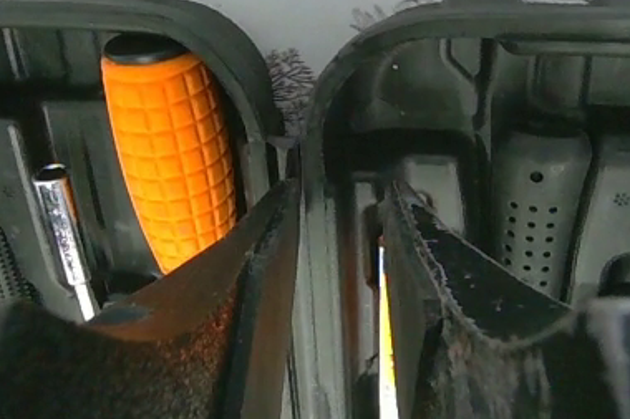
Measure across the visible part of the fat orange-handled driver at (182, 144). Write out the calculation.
Physical size ~ 2.6 cm
Endpoints: (120, 159), (225, 134)
Size in pixels = sqrt((225 - 120)**2 + (159 - 134)**2) = 108 px
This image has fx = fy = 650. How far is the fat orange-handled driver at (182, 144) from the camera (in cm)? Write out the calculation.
Distance = focal length * physical size / size in pixels = 650 * 2.6 / 108 = 15.6 cm
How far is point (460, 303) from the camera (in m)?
0.077
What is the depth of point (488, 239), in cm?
16.0
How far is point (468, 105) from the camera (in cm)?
15.6
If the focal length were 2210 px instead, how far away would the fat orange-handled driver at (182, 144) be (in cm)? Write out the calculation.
Distance = focal length * physical size / size in pixels = 2210 * 2.6 / 108 = 53.2 cm
